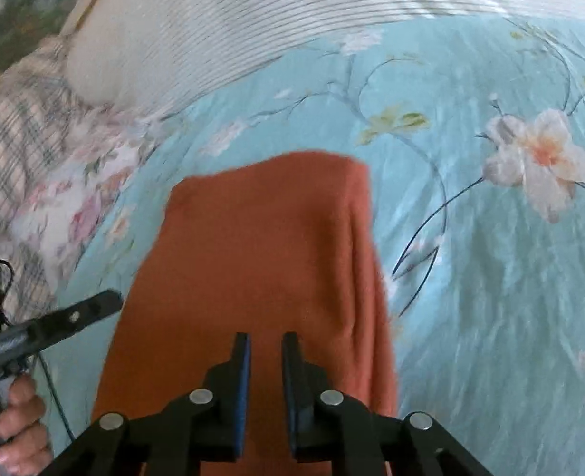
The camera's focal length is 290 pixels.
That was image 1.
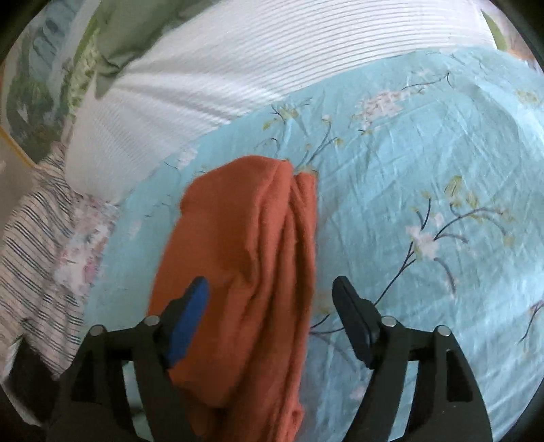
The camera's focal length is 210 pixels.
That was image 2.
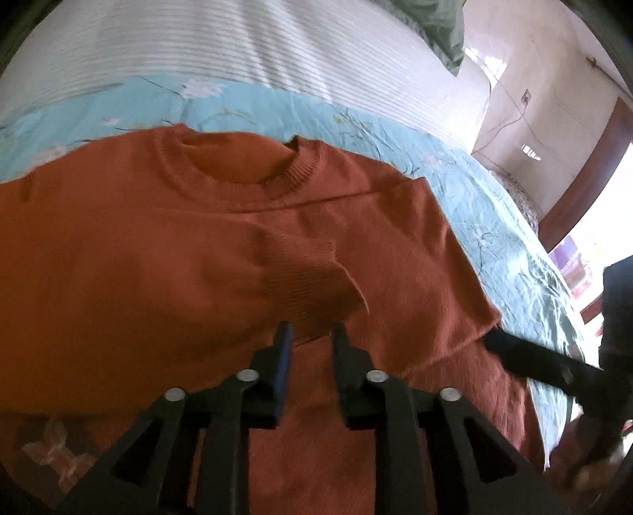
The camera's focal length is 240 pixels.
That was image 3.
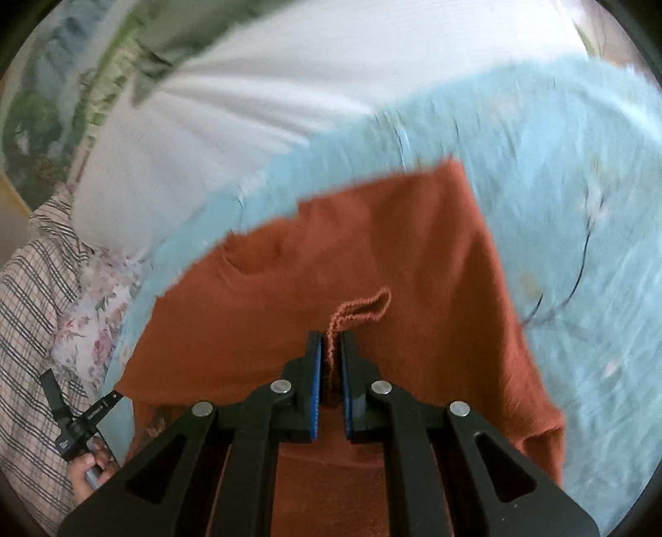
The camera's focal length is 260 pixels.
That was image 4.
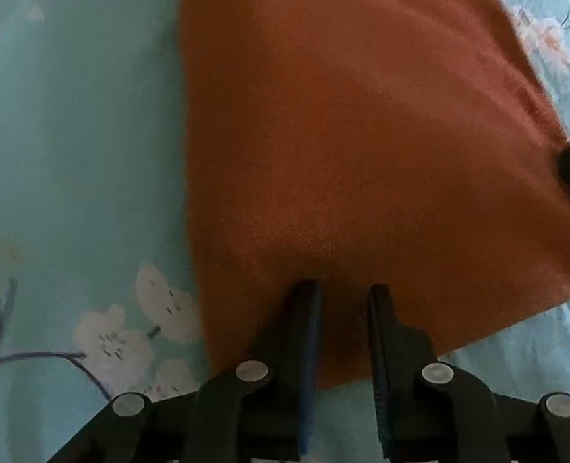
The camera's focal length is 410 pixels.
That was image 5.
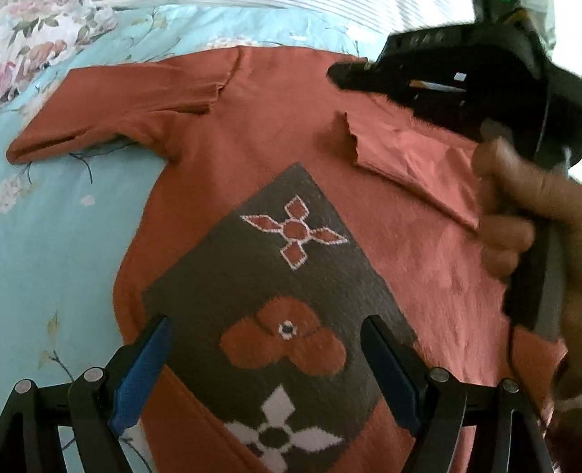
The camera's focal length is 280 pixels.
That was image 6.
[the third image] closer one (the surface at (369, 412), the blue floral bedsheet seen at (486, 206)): surface at (369, 412)
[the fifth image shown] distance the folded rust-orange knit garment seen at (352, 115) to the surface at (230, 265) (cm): 7.2
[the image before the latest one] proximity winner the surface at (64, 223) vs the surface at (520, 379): surface at (64, 223)
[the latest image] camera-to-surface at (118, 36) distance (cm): 27.8
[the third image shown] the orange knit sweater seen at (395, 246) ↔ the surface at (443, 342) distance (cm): 9.3
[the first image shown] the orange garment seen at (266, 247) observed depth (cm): 17.5
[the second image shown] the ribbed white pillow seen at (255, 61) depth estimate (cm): 28.9
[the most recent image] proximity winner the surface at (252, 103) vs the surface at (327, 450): surface at (327, 450)
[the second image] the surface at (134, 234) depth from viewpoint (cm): 45.7
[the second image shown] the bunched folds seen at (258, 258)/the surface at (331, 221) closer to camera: bunched folds seen at (258, 258)
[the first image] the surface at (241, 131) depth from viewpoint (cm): 36.6
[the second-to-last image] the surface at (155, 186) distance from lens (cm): 14.5
